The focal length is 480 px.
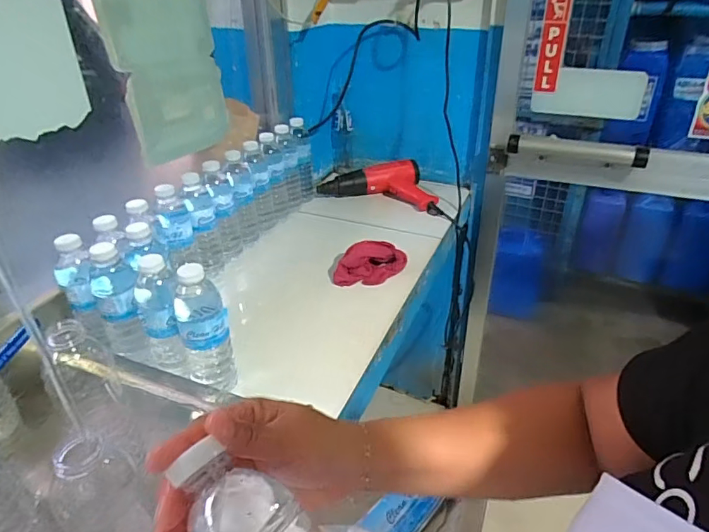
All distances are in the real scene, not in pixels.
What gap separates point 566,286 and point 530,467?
6.456ft

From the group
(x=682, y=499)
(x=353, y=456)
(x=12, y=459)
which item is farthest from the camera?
(x=12, y=459)

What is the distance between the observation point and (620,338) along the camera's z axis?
207.2 centimetres

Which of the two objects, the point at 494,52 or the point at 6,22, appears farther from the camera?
the point at 494,52

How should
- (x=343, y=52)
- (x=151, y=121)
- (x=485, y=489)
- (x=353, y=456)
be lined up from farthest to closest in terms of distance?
(x=343, y=52)
(x=151, y=121)
(x=485, y=489)
(x=353, y=456)

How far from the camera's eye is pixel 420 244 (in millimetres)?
1077

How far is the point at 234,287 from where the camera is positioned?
40.68 inches

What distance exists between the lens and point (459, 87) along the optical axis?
1186 mm

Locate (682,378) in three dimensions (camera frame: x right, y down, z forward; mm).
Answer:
(199, 68, 286)

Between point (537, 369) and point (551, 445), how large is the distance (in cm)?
177.9

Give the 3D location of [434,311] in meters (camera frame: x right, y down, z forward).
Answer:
(0.254, 0.144, 1.509)

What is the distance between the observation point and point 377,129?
1338mm

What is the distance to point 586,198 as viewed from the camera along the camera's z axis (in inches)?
75.62

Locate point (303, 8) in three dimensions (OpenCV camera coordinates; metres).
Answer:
(-0.126, -0.650, 1.221)

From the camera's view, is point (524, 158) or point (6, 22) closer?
point (6, 22)

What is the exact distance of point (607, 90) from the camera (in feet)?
3.318

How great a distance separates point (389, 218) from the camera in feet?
3.731

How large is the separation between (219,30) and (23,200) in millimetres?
706

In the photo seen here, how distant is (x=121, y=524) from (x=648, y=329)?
225.6 cm

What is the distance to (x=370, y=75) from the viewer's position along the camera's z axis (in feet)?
4.064

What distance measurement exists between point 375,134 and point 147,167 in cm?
68.7

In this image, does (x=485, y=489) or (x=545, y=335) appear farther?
(x=545, y=335)

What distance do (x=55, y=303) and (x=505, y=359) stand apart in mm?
1719
